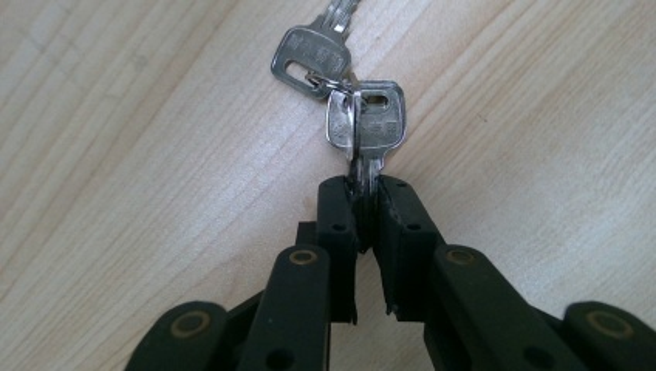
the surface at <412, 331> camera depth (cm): 11.5
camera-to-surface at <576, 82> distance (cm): 10.6
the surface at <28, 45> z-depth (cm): 11.7
